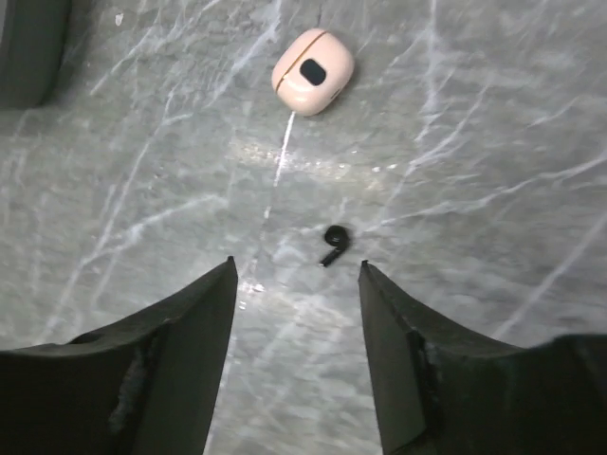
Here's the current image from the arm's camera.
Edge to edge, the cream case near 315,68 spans 52 millimetres.
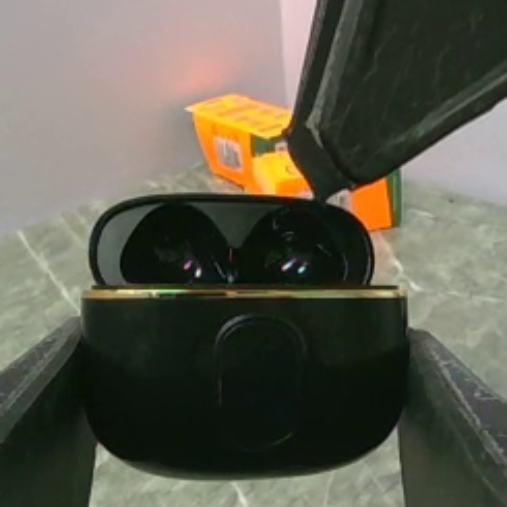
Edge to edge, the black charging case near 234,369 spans 52 millimetres.
